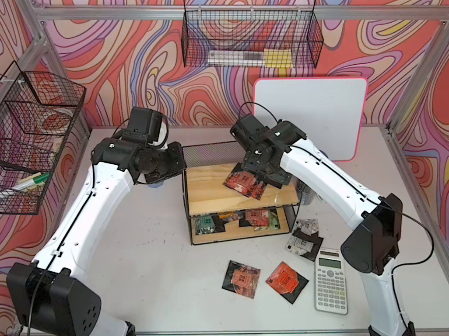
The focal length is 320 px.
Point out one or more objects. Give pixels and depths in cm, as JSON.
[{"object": "white patterned tea bag", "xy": [305, 240], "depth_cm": 92.2}, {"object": "black wire two-tier shelf", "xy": [216, 210], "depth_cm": 82.2}, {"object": "yellow sticky notes", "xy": [272, 55], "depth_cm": 92.4}, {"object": "green tea bag lower shelf", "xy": [205, 224], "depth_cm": 94.6}]
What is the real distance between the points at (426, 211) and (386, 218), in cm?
61.5
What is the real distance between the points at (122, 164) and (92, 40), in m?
0.647
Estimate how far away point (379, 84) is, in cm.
112.5
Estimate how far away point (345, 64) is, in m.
1.067
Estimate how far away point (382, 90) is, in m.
1.149
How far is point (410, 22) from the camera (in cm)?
96.0
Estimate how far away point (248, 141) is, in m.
0.674
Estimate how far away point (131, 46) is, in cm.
101.3
